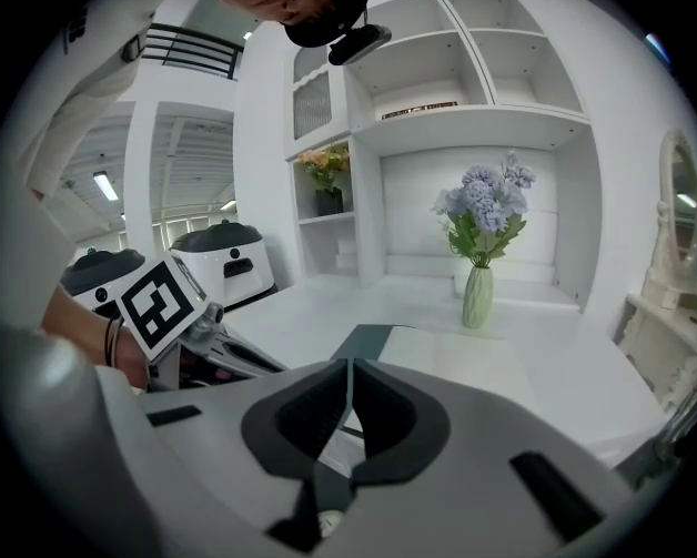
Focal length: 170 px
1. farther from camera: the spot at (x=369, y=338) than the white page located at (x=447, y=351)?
Yep
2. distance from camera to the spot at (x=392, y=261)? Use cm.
71.6
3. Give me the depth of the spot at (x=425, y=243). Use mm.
641
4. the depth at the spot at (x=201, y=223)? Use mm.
3656
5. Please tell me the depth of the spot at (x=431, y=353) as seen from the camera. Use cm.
24.3
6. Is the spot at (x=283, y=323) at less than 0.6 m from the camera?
Yep
